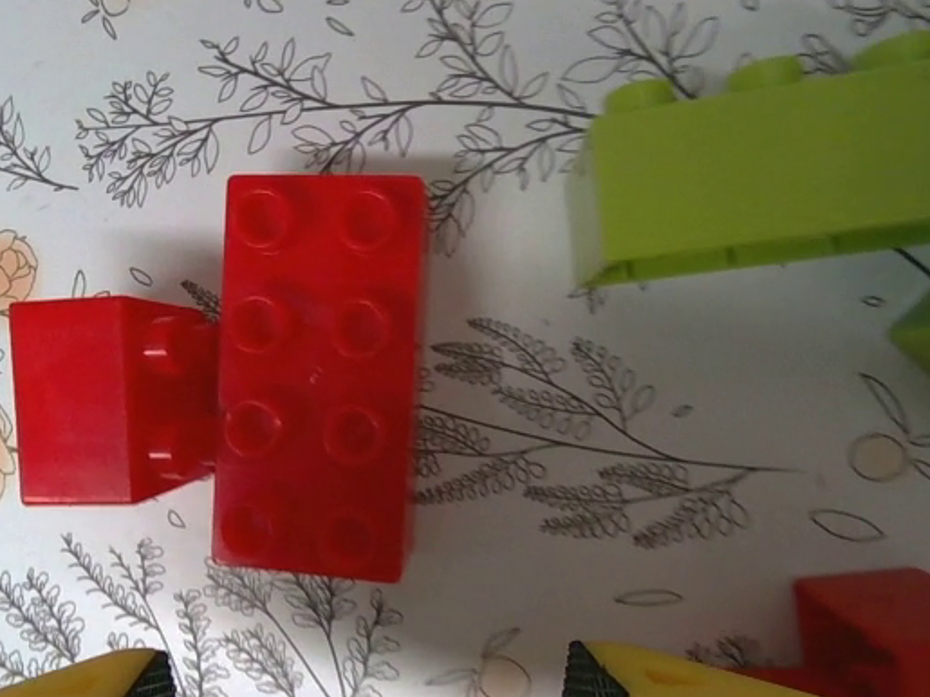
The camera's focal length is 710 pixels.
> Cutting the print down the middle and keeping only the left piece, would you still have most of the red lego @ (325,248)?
Yes
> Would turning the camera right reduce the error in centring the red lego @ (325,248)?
No
